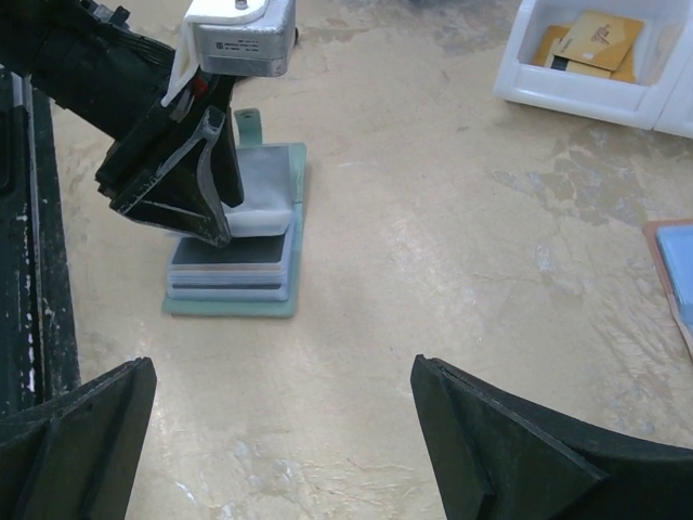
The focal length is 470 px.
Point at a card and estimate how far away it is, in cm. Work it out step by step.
Location: (598, 40)
Endpoints: (569, 30), (630, 47)
Apparent span = sqrt((630 - 569)**2 + (47 - 30)**2) = 63 px
True span ~ 5.5 cm
Depth = focal length * true span / apparent span = 470 * 5.5 / 63 = 41.0 cm
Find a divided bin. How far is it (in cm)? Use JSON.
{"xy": [598, 98], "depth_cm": 36.2}
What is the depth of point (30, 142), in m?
0.50
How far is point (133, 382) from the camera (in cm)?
12.7
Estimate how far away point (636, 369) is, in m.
0.30
